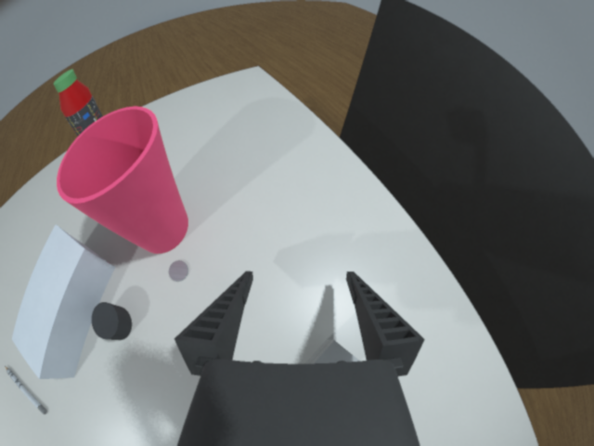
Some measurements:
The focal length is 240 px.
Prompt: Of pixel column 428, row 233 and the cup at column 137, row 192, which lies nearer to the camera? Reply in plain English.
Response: Of pixel column 428, row 233 and the cup at column 137, row 192, nearest the camera position is the cup at column 137, row 192.

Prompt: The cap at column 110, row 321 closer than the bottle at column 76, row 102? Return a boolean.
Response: True

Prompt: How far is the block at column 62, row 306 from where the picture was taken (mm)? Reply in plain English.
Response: Looking through the camera, the block at column 62, row 306 is about 113 mm away.

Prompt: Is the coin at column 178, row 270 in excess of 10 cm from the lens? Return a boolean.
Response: True

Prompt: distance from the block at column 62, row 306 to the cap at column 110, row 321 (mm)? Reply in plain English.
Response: The block at column 62, row 306 and the cap at column 110, row 321 are 46 mm apart.

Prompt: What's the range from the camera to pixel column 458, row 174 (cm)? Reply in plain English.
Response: Pixel column 458, row 174 sits 41.6 cm from the camera.

